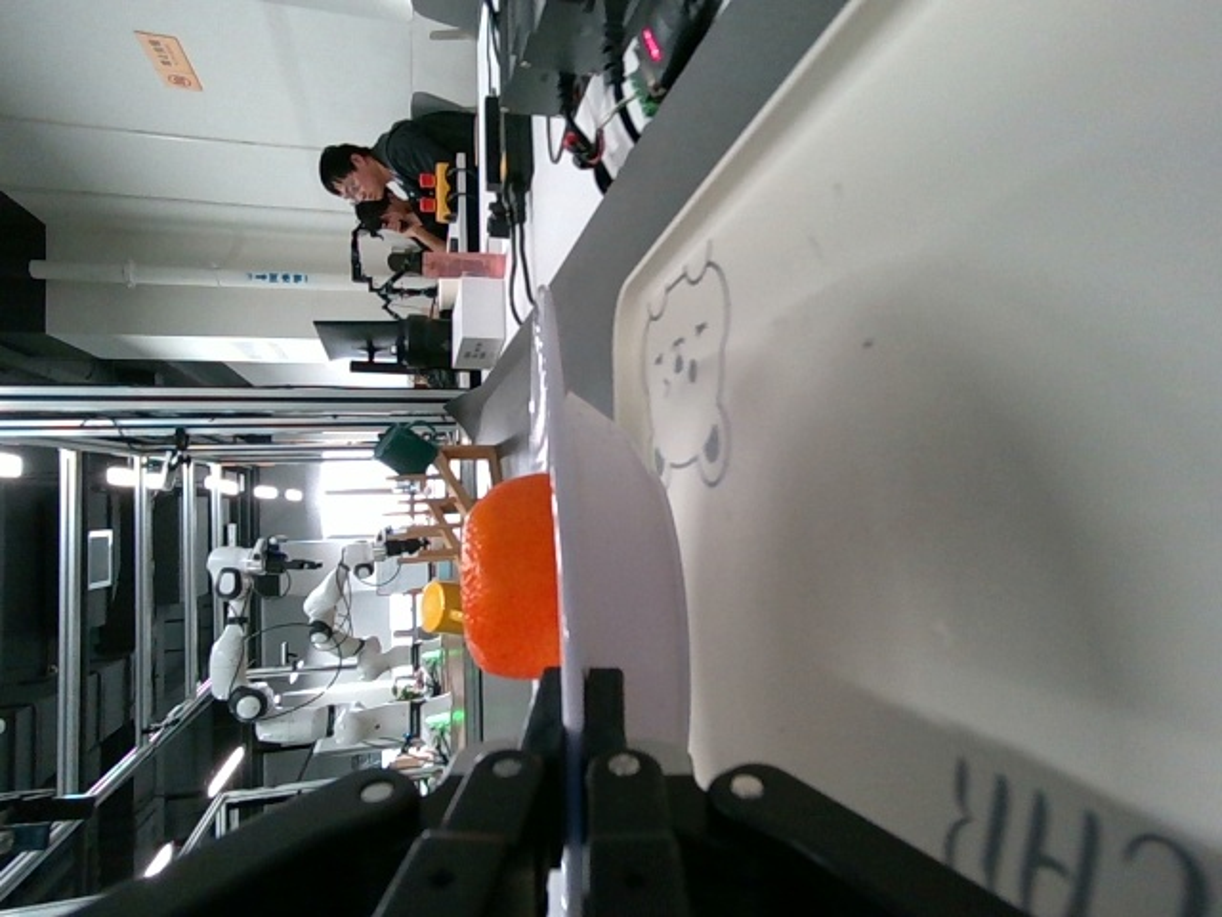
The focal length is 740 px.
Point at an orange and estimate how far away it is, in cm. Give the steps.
Location: (508, 574)
Edges: (502, 482), (515, 679)
Apparent size = sqrt((515 - 502)**2 + (679 - 482)**2) = 197 px
Actual size ~ 5.7 cm
Distance from the camera = focal length * actual size / apparent size = 740 * 5.7 / 197 = 21.4 cm
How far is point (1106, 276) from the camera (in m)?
0.127
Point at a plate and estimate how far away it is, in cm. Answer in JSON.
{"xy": [621, 553], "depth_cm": 18.1}
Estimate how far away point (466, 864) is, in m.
0.090
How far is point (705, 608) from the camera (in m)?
0.300
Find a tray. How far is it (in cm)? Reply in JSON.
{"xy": [955, 384], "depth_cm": 16.3}
